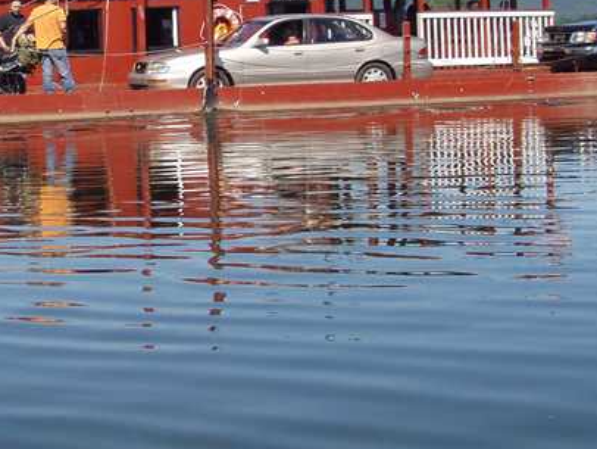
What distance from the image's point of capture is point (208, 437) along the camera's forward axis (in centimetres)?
437

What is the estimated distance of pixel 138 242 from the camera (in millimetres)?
8635

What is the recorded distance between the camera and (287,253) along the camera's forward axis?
7937 millimetres

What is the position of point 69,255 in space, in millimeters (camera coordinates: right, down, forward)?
(-1272, 175, 8180)

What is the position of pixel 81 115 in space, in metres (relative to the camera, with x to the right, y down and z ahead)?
(-3.29, -1.65, 22.22)

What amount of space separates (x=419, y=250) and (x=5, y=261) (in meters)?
2.24

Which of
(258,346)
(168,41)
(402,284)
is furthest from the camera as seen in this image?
(168,41)

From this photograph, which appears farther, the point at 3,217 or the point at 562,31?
the point at 562,31

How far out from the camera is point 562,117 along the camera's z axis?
69.0 ft

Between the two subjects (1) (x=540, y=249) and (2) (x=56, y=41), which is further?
(2) (x=56, y=41)

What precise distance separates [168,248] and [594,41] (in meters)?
21.6

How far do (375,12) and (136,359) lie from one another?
2718 cm

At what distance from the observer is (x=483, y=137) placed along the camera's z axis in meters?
17.1

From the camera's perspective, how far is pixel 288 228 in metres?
8.98

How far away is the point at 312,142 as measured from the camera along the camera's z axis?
16.9m

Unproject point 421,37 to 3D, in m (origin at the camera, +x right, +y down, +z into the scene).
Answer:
(2.34, -3.58, 28.43)

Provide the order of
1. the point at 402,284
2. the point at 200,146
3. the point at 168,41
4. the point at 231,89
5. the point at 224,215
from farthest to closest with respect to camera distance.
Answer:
the point at 168,41
the point at 231,89
the point at 200,146
the point at 224,215
the point at 402,284

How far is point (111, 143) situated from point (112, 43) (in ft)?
32.1

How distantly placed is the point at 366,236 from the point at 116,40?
19.5 metres

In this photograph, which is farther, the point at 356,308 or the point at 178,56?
the point at 178,56

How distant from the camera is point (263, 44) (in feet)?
79.7

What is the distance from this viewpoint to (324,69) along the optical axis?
2463 centimetres

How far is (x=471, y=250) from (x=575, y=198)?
2720 mm
